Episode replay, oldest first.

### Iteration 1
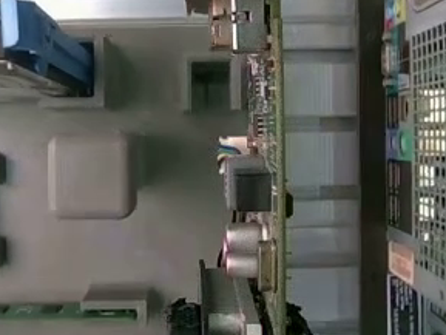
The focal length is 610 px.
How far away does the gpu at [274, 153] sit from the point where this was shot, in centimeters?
12.9 centimeters.

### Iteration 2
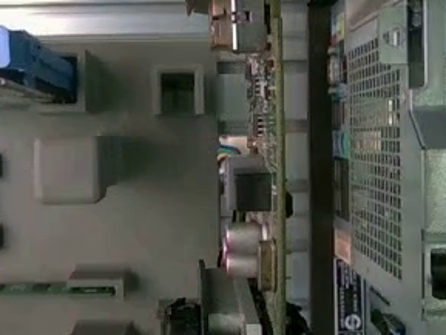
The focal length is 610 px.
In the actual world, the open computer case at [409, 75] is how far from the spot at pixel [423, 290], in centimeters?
8.7 centimeters.

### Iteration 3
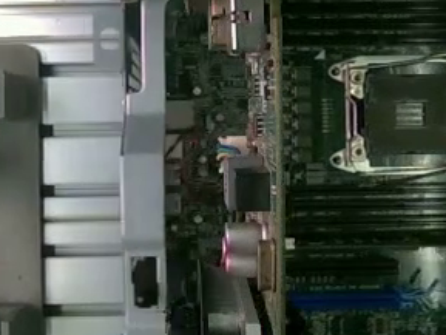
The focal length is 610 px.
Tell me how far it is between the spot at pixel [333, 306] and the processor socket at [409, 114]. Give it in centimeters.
13.0 centimeters.
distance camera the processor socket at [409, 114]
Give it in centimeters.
38.5 centimeters.
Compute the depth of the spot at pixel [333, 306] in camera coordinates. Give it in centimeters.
38.9 centimeters.

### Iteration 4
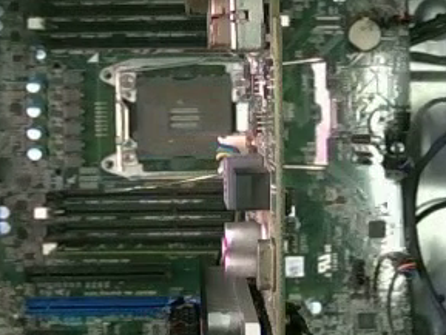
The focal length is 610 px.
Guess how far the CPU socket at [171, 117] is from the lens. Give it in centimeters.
37.6 centimeters.
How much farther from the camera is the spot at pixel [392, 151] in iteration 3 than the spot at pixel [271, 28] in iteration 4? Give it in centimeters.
26.4 centimeters.
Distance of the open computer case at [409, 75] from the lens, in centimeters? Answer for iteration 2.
25.2 centimeters.
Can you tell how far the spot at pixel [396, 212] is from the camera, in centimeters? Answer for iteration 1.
32.8 centimeters.
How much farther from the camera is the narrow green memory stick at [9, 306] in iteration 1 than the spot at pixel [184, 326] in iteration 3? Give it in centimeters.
20.2 centimeters.
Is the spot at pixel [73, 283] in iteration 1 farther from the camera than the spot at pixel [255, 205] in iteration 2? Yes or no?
Yes.
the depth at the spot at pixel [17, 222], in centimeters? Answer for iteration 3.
39.5 centimeters.
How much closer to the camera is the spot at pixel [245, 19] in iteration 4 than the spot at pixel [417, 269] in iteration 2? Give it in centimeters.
12.3 centimeters.
